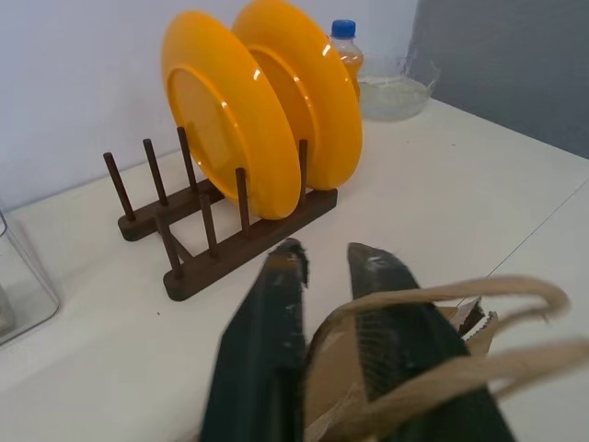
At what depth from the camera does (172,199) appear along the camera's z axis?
39.2 cm

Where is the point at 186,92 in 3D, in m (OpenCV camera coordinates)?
(-0.091, -0.111, 0.308)

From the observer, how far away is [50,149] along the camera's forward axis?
0.401m

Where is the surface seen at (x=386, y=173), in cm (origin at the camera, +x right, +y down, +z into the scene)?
(11.7, -6.3, 46.0)

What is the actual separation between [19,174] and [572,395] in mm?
544

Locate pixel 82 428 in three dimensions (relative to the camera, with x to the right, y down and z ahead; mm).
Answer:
(-140, 137, 240)

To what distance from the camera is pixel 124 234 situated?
0.364 meters

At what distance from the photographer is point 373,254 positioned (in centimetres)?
8.7

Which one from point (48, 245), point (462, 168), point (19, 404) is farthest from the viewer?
point (462, 168)

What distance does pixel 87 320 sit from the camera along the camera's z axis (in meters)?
0.301

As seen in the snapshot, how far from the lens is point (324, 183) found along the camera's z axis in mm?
370

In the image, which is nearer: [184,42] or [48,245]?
[184,42]

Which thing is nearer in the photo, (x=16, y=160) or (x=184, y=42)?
(x=184, y=42)

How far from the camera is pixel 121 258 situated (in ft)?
1.158

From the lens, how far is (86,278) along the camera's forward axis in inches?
13.13

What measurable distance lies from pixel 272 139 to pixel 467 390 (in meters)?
0.226

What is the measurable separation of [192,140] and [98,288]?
16.5 centimetres

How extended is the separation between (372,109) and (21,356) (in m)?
0.522

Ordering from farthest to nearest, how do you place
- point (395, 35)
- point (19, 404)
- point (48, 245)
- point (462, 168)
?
point (395, 35), point (462, 168), point (48, 245), point (19, 404)

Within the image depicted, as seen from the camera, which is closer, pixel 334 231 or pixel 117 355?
pixel 117 355

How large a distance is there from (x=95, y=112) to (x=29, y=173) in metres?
0.098

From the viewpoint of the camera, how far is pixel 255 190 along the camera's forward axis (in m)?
0.310

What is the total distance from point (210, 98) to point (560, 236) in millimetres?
374
